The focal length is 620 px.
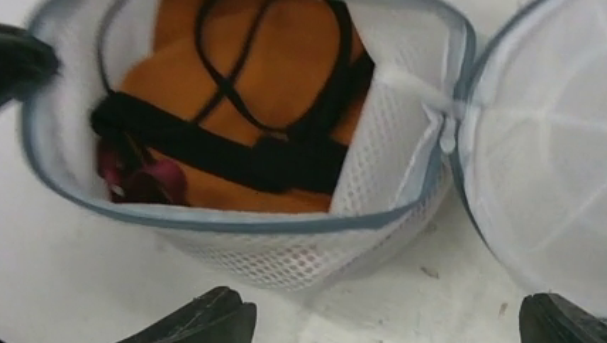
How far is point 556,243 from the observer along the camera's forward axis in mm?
282

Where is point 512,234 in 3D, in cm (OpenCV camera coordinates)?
(9.7, 2.9, 27.4)

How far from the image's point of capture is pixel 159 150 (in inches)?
11.44

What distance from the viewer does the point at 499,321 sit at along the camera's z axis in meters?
0.29

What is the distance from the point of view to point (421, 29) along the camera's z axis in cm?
26.2

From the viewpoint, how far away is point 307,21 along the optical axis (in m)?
0.29

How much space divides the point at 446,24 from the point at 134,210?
0.15 m

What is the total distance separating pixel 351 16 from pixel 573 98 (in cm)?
10.9

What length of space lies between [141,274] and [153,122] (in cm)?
14.3

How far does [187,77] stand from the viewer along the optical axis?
29.4 cm

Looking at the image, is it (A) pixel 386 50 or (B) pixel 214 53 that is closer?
(A) pixel 386 50

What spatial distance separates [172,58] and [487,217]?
159mm

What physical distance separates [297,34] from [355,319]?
5.88 inches

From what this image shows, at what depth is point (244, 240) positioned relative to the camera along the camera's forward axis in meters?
0.24

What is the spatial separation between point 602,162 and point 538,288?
0.224ft

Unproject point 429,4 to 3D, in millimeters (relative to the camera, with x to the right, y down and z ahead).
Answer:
(53, -69, 257)

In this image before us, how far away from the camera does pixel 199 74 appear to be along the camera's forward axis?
0.967ft

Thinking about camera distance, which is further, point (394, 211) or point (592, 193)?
point (592, 193)

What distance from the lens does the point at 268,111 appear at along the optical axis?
29.3 centimetres

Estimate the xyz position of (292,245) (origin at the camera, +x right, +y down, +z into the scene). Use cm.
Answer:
(-0.3, 2.9, 23.9)

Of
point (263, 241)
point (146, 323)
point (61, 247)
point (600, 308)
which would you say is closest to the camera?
point (263, 241)

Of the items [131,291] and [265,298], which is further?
[131,291]

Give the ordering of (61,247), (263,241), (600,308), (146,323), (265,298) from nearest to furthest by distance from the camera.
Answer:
(263,241) < (600,308) < (265,298) < (146,323) < (61,247)
